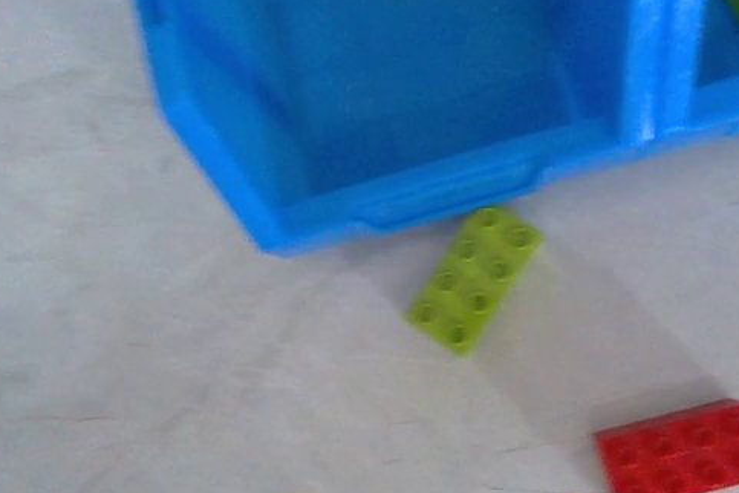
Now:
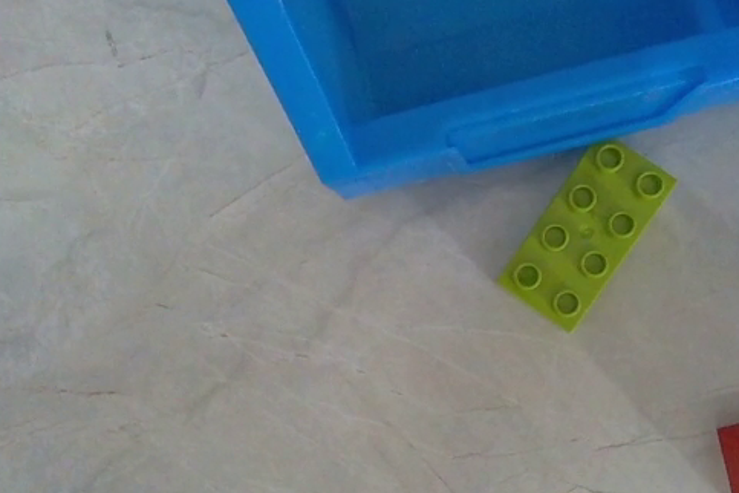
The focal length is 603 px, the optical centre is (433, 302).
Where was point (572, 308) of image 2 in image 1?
[460, 339]
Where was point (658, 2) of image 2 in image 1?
[531, 92]
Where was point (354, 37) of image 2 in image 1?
[291, 124]
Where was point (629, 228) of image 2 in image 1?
[504, 274]
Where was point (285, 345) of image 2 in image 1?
[240, 375]
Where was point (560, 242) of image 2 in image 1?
[452, 286]
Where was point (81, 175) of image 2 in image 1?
[71, 239]
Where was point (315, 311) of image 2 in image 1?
[264, 346]
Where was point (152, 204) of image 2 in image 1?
[130, 262]
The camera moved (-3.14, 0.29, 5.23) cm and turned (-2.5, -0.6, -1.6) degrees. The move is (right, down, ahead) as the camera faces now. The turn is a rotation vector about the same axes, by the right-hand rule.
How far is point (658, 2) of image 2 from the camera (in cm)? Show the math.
In image 1: (531, 92)
Lens distortion: small
Without the rotation = (531, 92) rotated by (2.5, 0.6, 1.6) degrees = (545, 65)
Shift in x = 545 - 658 = -113 px
Pixels from centre = 545 - 433 = 112 px
Depth = (focal length × move right - pixels from centre × move ahead) / shift = (603 × (-3.14) - 112 × 5.23) / (-113) = (-1893.42 - 585.76) / (-113) = -2479.18 / (-113) = 21.9 cm
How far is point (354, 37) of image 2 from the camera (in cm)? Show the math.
In image 1: (291, 124)
Lens distortion: small
Without the rotation = (291, 124) rotated by (2.5, 0.6, 1.6) degrees = (301, 92)
Shift in y = 92 - 37 = 55 px
Pixels from centre = 92 - 302 = -210 px
Depth = (focal length × move down - pixels from centre × move ahead) / shift = (603 × 0.29 - (-210) × 5.23) / 55 = (174.87 - (-1098.3)) / 55 = 1273.17 / 55 = 23.1 cm
